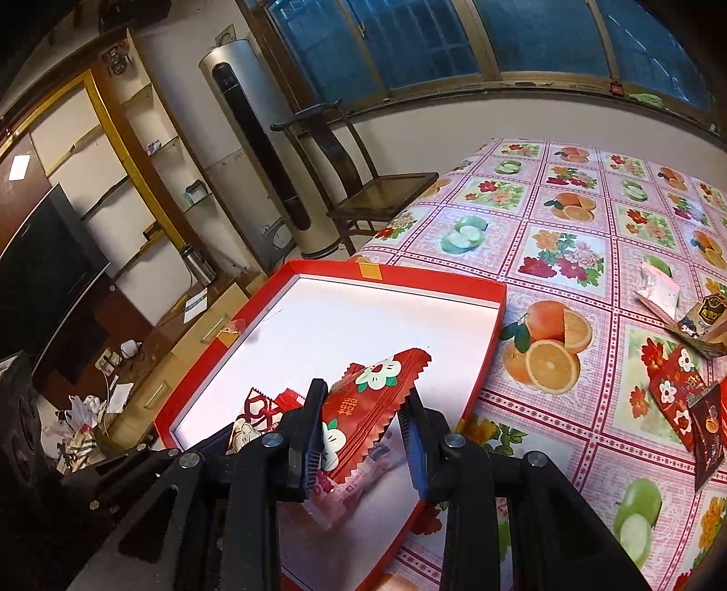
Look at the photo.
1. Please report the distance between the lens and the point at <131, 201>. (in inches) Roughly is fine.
approx. 48 in
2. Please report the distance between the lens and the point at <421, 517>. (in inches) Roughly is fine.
approx. 5 in
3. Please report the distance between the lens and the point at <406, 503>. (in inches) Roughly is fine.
approx. 5 in
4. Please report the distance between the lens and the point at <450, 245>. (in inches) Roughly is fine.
approx. 12 in
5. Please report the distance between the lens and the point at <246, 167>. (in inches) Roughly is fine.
approx. 64 in
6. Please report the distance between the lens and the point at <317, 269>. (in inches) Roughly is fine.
approx. 12 in
